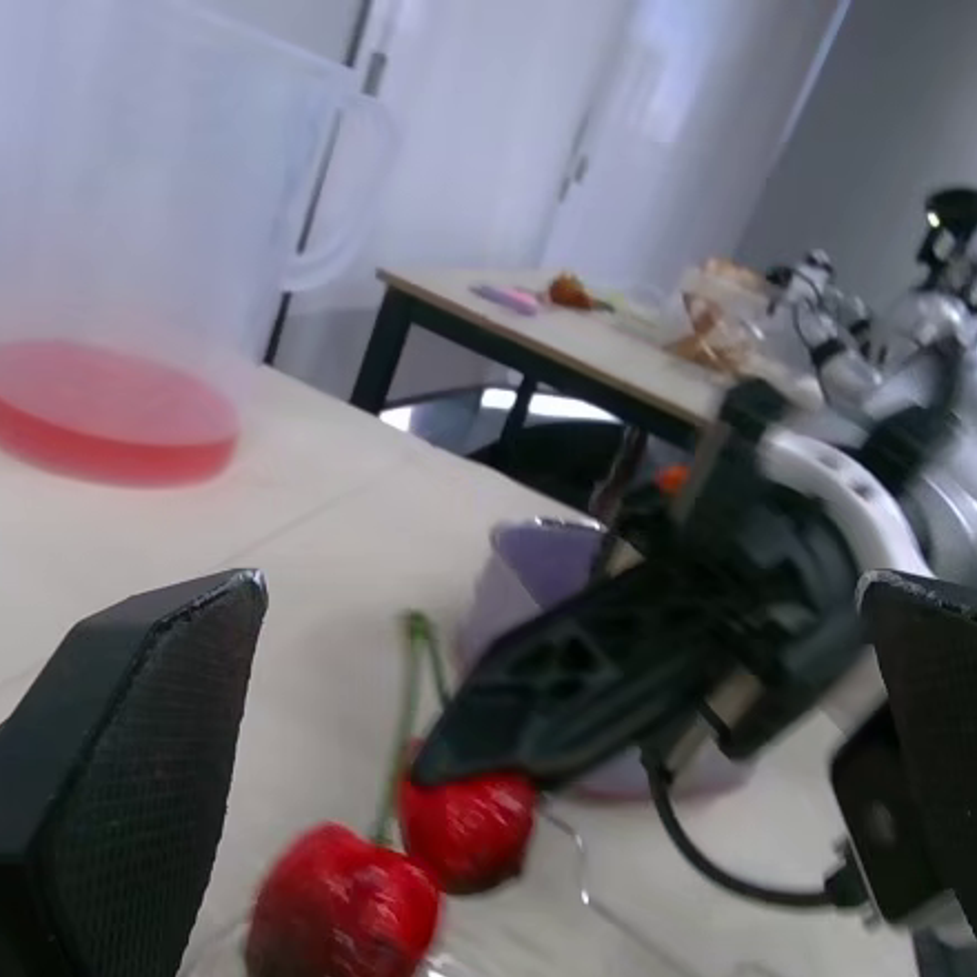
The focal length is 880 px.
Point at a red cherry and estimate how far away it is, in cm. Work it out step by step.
Position in the image: (345, 909)
Endpoints: (257, 894), (416, 968)
Apparent size = sqrt((416 - 257)^2 + (968 - 894)^2) = 175 px
Actual size ≈ 2.4 cm
Depth = focal length * actual size / apparent size = 880 * 2.4 / 175 = 12.1 cm
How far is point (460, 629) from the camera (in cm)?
50.0
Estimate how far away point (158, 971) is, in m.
0.071
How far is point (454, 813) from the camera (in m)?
0.140
